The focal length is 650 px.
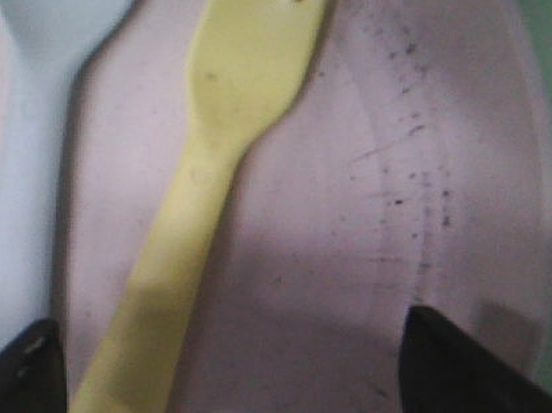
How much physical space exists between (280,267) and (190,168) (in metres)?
0.030

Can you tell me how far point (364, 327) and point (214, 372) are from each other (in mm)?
35

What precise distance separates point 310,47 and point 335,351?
6.7 centimetres

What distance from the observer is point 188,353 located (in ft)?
0.485

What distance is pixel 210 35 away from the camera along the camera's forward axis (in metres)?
0.142

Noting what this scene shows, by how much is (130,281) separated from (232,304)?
0.077 feet

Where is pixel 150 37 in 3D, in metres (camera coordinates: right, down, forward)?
(-0.028, -0.037, 0.143)

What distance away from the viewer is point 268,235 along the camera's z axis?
5.81 inches

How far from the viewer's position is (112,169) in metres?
0.144

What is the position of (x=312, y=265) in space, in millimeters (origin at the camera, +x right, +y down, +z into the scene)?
(8, 13, 148)

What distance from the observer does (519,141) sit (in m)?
0.128

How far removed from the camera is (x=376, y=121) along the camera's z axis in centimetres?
14.5

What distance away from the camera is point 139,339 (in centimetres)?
14.0

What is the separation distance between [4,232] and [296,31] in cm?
7.6

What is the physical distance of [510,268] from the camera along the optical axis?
5.17 inches

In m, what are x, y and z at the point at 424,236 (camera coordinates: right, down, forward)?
(0.032, 0.006, 0.144)

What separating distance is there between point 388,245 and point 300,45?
0.048 m

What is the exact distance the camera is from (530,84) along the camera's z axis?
12.5 centimetres
